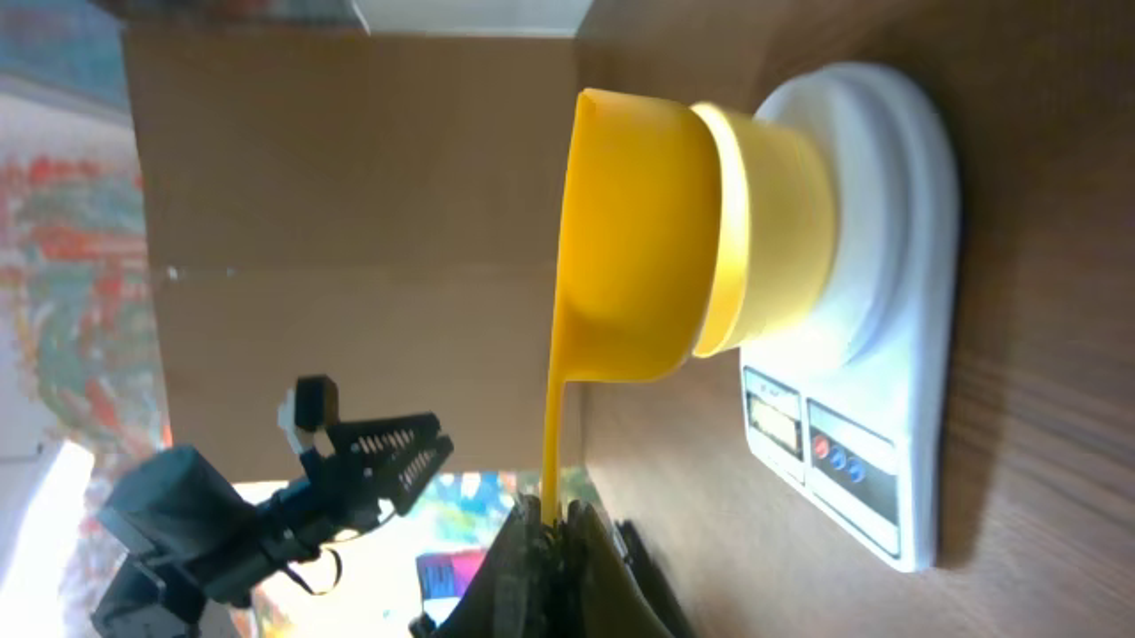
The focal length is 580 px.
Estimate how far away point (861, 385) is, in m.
0.254
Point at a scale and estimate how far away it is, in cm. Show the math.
Position in the image: (841, 374)
Edge pixels: (834, 518), (864, 64)
Size in pixels = sqrt((864 - 834)^2 + (518 - 64)^2) = 455 px
Physical size ≈ 21.6 cm
Depth = focal length * physical size / size in pixels = 580 * 21.6 / 455 = 27.5 cm
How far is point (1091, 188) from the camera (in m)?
0.177
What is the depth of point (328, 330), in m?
1.035
